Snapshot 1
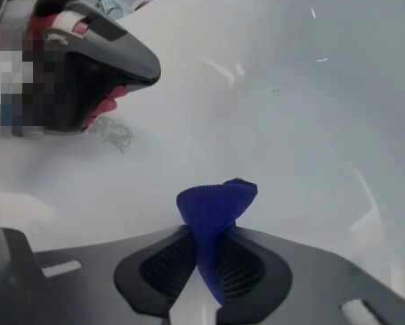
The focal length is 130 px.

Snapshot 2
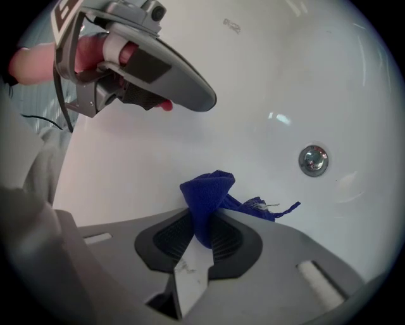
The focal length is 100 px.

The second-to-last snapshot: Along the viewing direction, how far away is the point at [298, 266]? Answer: Depth: 4.4 centimeters.
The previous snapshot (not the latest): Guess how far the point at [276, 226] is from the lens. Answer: 16.9 centimeters from the camera.
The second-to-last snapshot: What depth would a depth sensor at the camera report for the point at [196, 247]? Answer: About 9.7 centimeters.
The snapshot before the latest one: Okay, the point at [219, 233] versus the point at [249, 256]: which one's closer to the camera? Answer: That's the point at [249, 256].
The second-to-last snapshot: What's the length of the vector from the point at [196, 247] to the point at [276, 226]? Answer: Close to 13.5 centimeters.
